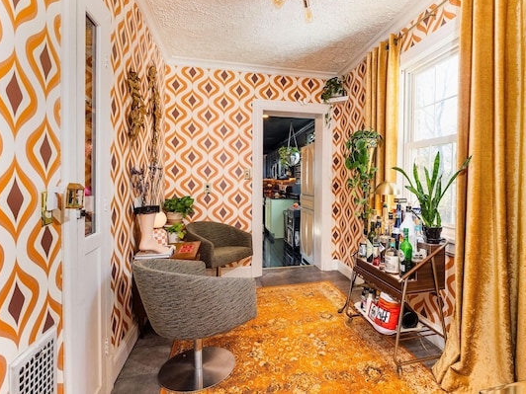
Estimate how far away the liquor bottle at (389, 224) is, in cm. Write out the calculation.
Edge pixels: (389, 211), (389, 235)
Actual size ≈ 21.0 cm
Size in the image = 235 - 211 = 24 px
Focal length ≈ 290 px
Distance = focal length × actual size / size in the image = 290 × 21.0 / 24 = 253.8 cm
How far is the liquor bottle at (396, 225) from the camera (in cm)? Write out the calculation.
Edge pixels: (399, 202), (395, 248)
Actual size ≈ 35.5 cm
Size in the image = √((399 - 395)² + (248 - 202)²) = 46 px
Distance = focal length × actual size / size in the image = 290 × 35.5 / 46 = 223.8 cm
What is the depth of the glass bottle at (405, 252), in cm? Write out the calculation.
Edge pixels: (404, 227), (408, 271)
Actual size ≈ 32.1 cm
Size in the image = √((408 - 404)² + (271 - 227)²) = 44 px
Distance = focal length × actual size / size in the image = 290 × 32.1 / 44 = 211.6 cm
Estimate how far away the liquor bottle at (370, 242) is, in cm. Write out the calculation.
Edge pixels: (370, 223), (370, 261)
Actual size ≈ 32.1 cm
Size in the image = 261 - 223 = 38 px
Distance = focal length × actual size / size in the image = 290 × 32.1 / 38 = 245.0 cm
